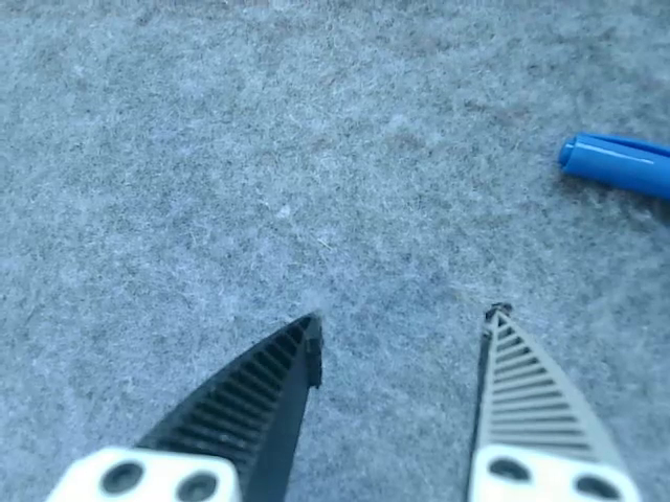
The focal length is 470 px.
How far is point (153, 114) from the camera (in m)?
0.190
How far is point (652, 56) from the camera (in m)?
0.148
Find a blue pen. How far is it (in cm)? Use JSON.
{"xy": [619, 163], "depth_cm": 13.7}
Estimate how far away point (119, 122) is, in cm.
19.3
